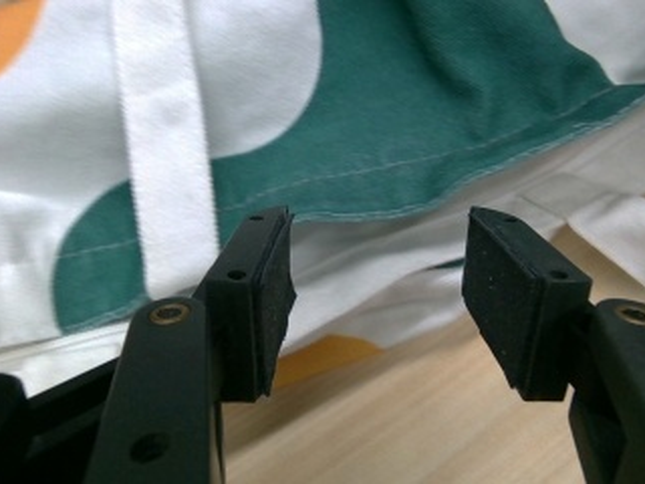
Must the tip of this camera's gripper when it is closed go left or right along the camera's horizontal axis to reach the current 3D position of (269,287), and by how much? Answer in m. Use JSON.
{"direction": "left", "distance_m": 0.028}

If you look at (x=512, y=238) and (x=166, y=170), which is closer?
(x=512, y=238)

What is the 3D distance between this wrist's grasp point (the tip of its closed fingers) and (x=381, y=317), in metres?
0.038

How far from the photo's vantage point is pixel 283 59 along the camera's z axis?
157mm

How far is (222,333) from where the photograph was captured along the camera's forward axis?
0.079m

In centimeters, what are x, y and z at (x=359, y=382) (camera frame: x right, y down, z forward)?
(1.3, 4.8, 15.0)

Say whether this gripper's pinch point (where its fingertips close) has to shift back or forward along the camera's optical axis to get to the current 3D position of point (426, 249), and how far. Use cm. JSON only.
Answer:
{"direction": "forward", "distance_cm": 3.6}

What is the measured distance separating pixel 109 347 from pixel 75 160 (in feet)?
0.224

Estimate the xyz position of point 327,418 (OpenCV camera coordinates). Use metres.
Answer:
(0.002, 0.058, 0.144)

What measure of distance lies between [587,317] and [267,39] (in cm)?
13.2

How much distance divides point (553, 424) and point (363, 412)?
64mm

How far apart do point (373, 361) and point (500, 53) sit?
0.129 meters

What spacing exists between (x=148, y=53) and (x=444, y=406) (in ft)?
0.493

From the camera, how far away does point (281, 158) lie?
0.165 metres

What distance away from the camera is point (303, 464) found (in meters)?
0.138

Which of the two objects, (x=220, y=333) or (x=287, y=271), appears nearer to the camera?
(x=220, y=333)

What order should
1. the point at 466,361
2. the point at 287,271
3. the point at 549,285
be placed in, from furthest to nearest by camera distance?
1. the point at 466,361
2. the point at 287,271
3. the point at 549,285

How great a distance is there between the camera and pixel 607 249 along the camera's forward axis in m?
0.152

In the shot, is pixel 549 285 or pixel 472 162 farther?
pixel 472 162

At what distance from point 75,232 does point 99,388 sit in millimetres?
95

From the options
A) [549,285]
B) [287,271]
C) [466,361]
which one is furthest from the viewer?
[466,361]

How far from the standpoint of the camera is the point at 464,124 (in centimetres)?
17.4

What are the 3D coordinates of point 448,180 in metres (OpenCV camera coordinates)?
(0.049, -0.024, 0.166)

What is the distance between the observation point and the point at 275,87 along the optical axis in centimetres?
16.0

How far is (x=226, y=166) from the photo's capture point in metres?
0.162

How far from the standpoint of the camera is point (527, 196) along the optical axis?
0.178 meters

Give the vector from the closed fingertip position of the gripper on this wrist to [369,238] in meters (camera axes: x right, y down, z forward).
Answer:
(0.001, -0.008, 0.053)
